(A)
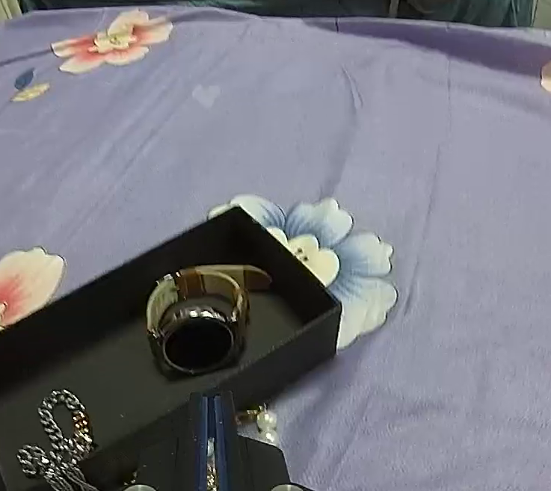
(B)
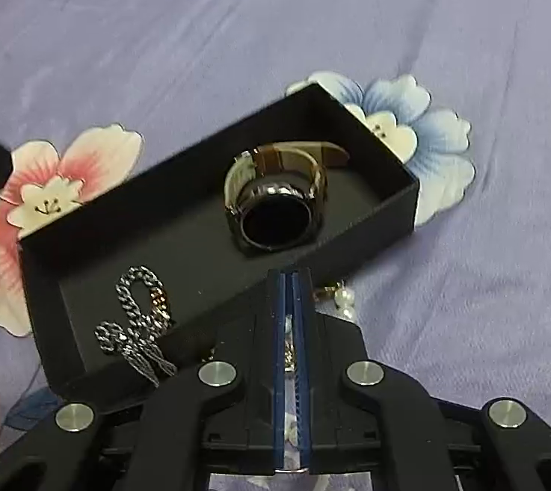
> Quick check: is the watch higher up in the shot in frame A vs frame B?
no
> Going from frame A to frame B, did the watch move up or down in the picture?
up
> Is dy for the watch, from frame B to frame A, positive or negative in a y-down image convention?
positive
